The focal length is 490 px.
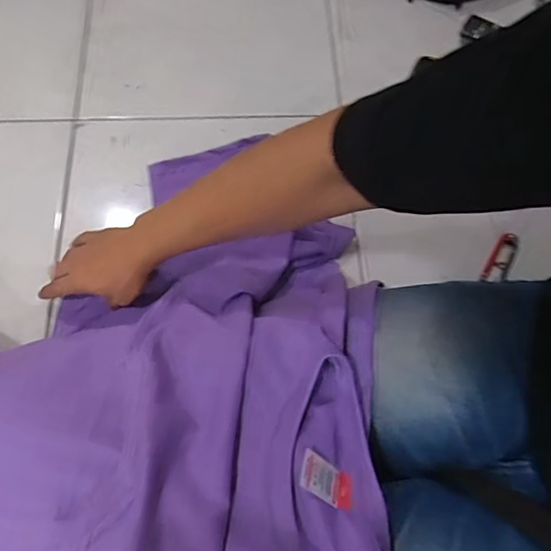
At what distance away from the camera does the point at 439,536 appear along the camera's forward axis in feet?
1.30

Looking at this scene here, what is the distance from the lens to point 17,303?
0.58 m

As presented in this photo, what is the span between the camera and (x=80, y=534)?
1.124ft

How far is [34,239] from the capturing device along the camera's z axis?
61.2 cm

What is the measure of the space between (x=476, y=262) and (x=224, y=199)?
1.193 feet

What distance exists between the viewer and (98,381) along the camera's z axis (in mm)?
437

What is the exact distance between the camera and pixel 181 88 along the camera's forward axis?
30.20 inches

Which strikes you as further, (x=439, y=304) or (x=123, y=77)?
(x=123, y=77)

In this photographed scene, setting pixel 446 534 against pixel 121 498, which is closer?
pixel 121 498

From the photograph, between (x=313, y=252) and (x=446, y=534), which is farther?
(x=313, y=252)

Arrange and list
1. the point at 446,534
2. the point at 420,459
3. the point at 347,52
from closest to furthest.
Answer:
the point at 446,534 → the point at 420,459 → the point at 347,52

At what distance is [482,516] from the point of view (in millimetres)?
407

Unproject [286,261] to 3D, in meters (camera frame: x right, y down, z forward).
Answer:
(0.010, -0.017, 0.597)

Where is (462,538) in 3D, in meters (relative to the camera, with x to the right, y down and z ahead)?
(0.141, 0.201, 0.394)

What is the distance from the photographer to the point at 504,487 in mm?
423

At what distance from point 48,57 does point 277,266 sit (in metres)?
0.51

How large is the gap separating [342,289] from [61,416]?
294 mm

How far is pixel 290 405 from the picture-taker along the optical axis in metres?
0.41

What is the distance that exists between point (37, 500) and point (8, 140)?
0.51m

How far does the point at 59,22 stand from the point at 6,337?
0.52 metres

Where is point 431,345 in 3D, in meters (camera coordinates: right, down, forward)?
(0.134, 0.061, 0.448)

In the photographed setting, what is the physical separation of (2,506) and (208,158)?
483 millimetres

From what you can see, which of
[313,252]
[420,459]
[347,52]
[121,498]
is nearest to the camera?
[121,498]
